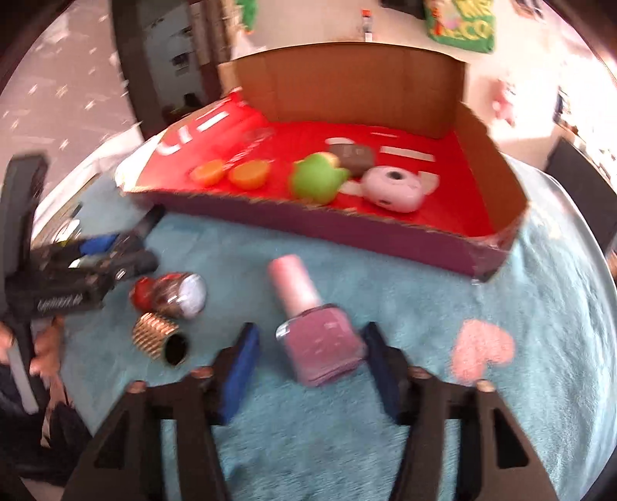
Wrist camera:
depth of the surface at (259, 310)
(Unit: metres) 0.138 m.
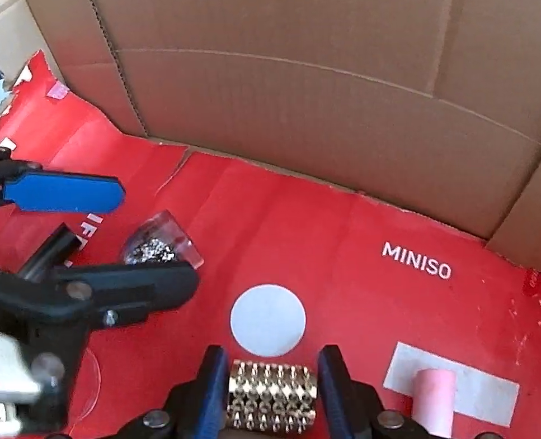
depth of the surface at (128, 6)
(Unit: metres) 0.129 m.
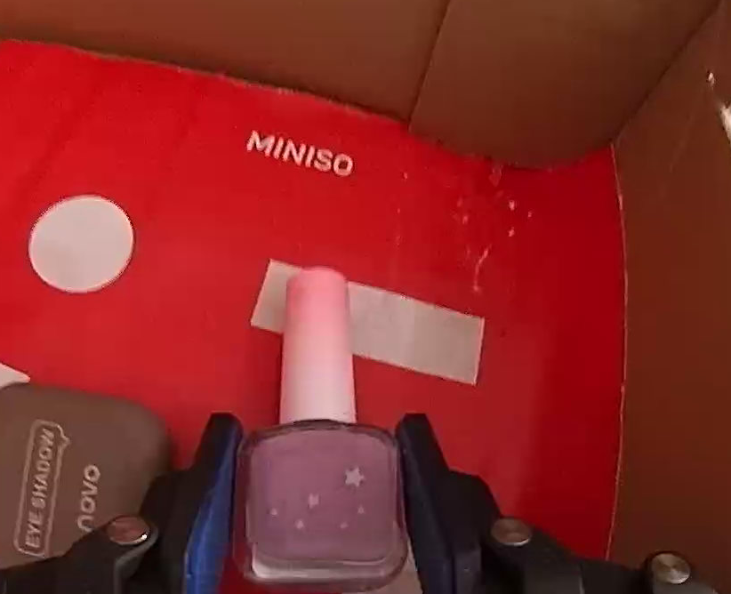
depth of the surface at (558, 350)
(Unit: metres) 0.147 m.
